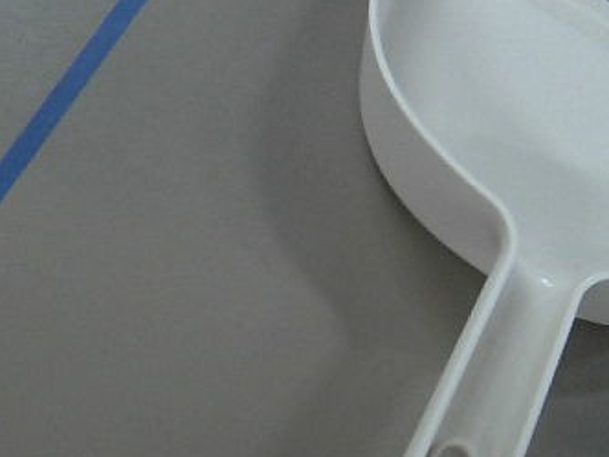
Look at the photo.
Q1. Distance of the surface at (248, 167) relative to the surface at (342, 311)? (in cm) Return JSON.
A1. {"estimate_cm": 7.2}

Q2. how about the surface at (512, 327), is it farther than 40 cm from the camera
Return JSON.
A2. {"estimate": false}

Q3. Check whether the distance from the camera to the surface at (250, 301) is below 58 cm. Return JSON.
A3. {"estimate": true}

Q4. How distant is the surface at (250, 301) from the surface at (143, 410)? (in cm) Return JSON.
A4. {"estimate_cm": 6.0}

